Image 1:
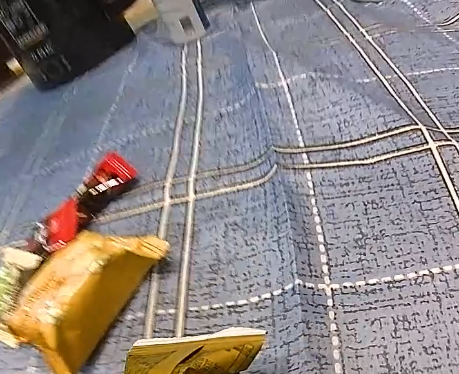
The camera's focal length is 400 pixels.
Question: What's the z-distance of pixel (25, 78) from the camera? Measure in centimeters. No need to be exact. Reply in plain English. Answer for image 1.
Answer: Relative to the camera, pixel (25, 78) sits at a depth of 60 cm.

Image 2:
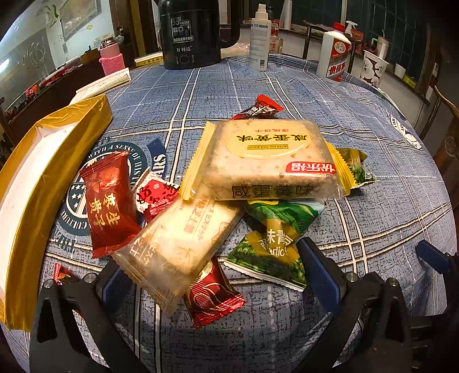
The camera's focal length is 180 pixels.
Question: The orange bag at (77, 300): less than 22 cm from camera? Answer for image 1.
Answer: Yes.

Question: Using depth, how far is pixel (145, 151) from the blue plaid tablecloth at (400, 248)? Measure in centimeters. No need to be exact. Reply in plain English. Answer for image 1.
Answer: Measured point to point, pixel (145, 151) and the blue plaid tablecloth at (400, 248) are 18 cm apart.

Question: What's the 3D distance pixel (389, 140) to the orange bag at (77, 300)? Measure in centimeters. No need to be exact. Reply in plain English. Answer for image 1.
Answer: The distance from pixel (389, 140) to the orange bag at (77, 300) is 18 cm.

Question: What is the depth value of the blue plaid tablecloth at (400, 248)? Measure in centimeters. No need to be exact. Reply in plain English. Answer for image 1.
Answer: From the look of it, the blue plaid tablecloth at (400, 248) is 16 cm from the camera.

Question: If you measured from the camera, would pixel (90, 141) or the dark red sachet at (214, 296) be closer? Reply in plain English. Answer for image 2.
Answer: Of pixel (90, 141) and the dark red sachet at (214, 296), the one in front from the camera's view is the dark red sachet at (214, 296).

